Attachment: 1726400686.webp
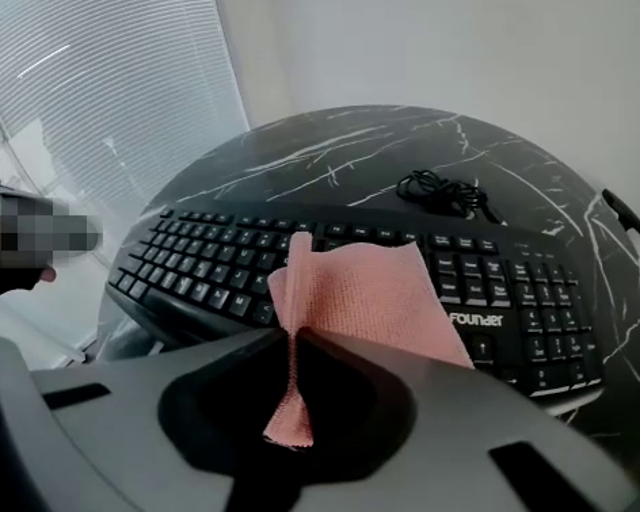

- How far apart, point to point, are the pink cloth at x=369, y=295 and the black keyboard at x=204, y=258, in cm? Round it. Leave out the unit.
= 14
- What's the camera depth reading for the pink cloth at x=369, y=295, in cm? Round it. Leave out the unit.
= 13
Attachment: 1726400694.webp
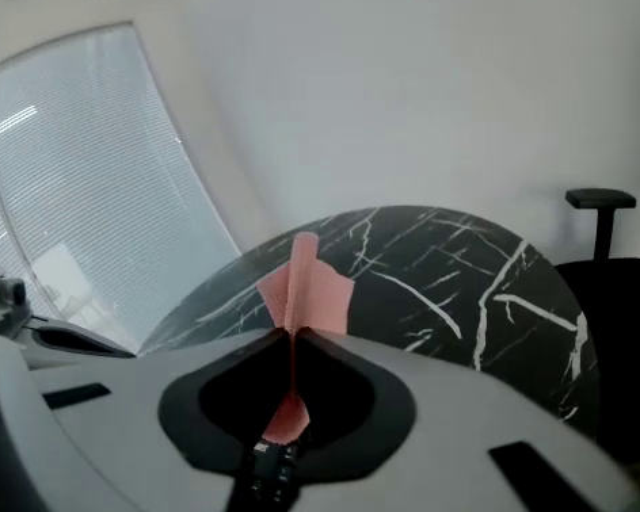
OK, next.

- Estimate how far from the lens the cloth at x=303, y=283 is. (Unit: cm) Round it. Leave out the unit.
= 11
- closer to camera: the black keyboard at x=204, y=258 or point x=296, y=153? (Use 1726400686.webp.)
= black keyboard at x=204, y=258
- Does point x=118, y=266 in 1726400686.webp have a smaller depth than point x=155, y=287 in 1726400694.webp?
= Yep
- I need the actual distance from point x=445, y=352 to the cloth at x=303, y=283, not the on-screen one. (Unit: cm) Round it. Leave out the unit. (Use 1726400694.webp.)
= 18
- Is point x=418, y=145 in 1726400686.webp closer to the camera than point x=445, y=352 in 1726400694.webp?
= Nope
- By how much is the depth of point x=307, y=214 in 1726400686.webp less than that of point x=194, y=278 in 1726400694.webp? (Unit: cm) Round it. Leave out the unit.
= 94
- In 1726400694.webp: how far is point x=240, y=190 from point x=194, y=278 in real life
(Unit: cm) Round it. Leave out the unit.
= 65
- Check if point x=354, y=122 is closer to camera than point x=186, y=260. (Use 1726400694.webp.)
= Yep
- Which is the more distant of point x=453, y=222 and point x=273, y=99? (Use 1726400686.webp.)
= point x=273, y=99
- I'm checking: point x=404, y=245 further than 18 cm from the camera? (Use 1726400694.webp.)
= Yep
